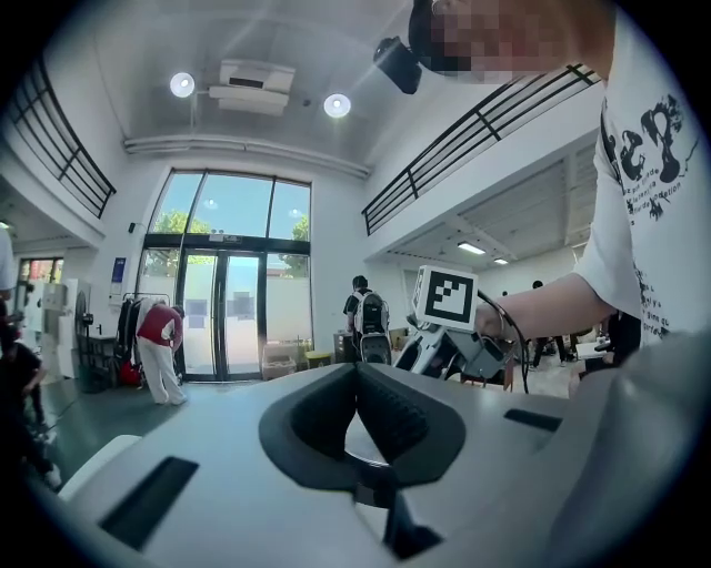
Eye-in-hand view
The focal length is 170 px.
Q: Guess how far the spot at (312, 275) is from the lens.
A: approximately 360 centimetres
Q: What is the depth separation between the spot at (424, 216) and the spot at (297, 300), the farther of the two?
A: approximately 87 centimetres
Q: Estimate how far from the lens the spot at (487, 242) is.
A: approximately 370 centimetres
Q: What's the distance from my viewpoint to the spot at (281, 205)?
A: approximately 374 centimetres
